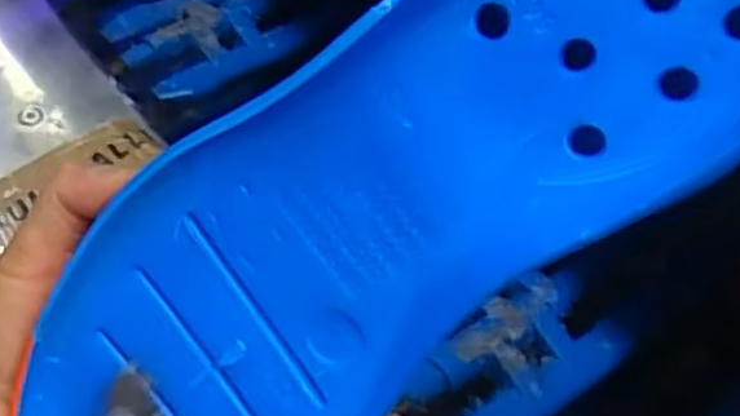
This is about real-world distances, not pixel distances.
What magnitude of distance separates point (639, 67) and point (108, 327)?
15.6 cm

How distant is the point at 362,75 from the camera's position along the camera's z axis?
0.741 ft

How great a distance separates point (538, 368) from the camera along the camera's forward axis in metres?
0.510

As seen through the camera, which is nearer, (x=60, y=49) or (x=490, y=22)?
(x=490, y=22)

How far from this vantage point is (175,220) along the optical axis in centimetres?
24.6

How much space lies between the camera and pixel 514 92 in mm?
227

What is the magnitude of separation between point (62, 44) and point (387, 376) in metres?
0.397

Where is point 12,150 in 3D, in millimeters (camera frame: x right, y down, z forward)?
(-205, -32, 487)

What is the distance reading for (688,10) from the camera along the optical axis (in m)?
0.213

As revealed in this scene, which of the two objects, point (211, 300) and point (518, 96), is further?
point (211, 300)

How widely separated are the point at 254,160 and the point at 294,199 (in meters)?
0.015

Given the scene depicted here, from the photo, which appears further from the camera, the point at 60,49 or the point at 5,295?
the point at 60,49

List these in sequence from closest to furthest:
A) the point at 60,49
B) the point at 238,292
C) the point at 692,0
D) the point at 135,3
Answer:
the point at 692,0, the point at 238,292, the point at 60,49, the point at 135,3

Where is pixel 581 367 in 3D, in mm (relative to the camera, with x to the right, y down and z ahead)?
(108, 83, 520)

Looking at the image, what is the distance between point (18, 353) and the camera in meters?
0.259

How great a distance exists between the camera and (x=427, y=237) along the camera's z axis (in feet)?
0.764

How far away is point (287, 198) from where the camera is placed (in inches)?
9.47

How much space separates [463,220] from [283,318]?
56 millimetres

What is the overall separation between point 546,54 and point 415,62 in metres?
0.030

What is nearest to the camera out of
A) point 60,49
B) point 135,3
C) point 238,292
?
point 238,292

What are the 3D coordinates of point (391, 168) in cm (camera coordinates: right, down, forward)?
(0.5, -1.0, 23.3)

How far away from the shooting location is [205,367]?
0.829ft

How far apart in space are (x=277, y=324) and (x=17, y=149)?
304 millimetres
